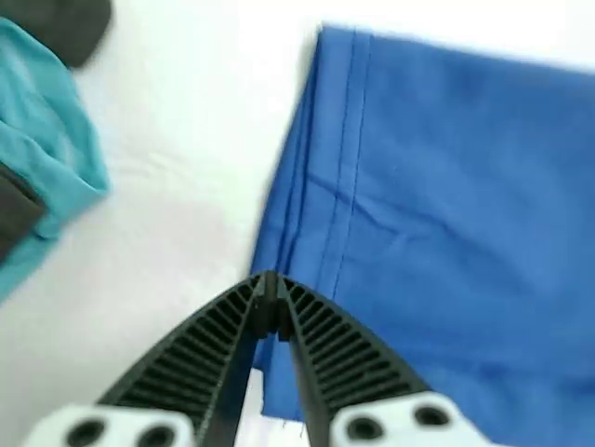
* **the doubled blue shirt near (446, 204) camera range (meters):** 0.18
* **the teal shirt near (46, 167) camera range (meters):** 0.18
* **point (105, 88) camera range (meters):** 0.19
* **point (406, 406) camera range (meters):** 0.08
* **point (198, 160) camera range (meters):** 0.19
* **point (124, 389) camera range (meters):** 0.08
